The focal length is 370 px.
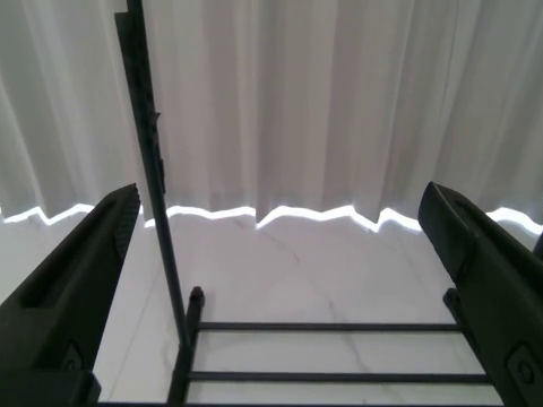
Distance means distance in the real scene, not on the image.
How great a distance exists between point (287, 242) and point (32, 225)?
3.132ft

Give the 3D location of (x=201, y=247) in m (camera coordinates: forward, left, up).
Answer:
(1.261, 0.240, -0.151)

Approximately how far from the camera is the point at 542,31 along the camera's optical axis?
3.644ft

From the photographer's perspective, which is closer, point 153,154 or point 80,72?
point 153,154

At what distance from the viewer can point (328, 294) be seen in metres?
1.08

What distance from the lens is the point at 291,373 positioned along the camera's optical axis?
846 millimetres

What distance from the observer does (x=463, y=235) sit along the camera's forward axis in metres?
0.17

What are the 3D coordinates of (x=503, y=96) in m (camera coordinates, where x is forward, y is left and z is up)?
(1.206, -0.740, 0.341)

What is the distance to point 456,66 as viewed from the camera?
1.14m

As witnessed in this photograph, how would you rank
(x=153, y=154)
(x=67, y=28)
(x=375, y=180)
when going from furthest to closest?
(x=375, y=180)
(x=67, y=28)
(x=153, y=154)

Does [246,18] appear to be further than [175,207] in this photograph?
No

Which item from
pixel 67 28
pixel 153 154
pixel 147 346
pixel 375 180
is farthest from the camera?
pixel 375 180

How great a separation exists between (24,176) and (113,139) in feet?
1.30

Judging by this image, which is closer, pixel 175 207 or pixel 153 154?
pixel 153 154

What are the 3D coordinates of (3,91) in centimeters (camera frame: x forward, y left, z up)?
(112.0, 85.7, 36.2)

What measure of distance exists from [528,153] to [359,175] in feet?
1.92

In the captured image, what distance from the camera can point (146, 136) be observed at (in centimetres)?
56.4

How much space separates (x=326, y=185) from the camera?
1.37m

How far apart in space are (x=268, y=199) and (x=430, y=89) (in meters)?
0.65

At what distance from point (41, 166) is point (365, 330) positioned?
48.17 inches

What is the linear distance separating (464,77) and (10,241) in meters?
1.61

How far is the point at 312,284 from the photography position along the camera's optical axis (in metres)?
1.12

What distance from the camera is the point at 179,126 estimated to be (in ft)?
4.13
